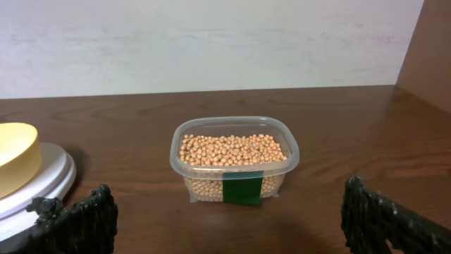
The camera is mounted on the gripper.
For alignment with the pale yellow-green bowl @ column 21, row 159, the direction of travel is left.
The sideways correction needed to align the end effector with the white scale @ column 49, row 185 is 21.7 cm to the left.
Moving straight along its axis, the tool tip reaches the level of the pale yellow-green bowl @ column 21, row 159 after 14.6 cm.
